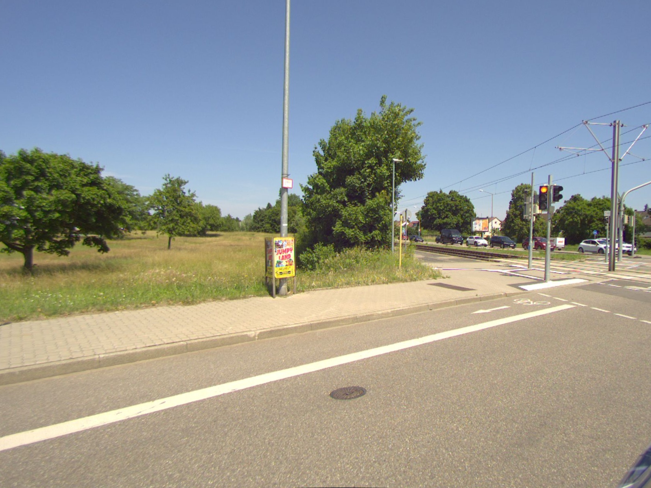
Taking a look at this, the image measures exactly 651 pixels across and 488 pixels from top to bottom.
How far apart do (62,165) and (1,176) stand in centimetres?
285

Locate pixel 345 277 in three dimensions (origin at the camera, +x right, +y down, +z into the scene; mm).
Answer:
(553, 903, 11138)

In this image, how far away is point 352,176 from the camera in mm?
23870

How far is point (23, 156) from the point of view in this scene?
20.5 meters

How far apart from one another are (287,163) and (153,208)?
131ft

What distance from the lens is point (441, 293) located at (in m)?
9.63

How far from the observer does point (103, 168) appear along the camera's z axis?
22.9m

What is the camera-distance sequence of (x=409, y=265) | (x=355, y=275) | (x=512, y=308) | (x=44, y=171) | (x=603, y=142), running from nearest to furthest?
(x=512, y=308), (x=355, y=275), (x=409, y=265), (x=603, y=142), (x=44, y=171)

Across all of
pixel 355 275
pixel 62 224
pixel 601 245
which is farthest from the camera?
pixel 601 245

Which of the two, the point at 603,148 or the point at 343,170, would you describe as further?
the point at 343,170

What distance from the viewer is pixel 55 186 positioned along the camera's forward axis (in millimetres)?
20699

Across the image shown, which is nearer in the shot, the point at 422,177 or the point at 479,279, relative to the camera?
the point at 479,279

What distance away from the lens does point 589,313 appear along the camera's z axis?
25.9ft

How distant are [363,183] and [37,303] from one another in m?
17.9

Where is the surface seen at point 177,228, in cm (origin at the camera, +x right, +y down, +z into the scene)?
(-1557, -158, 4343)

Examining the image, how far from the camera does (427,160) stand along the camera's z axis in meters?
26.4

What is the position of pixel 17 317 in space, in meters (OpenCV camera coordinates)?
(-4.67, 1.07, 6.34)

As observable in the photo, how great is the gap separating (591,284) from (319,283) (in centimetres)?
930

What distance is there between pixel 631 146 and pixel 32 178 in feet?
96.8

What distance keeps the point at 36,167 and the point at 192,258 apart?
540 inches

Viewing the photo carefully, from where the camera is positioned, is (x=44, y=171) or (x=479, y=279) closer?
(x=479, y=279)

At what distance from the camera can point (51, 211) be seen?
66.6 feet

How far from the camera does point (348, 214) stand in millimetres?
22374
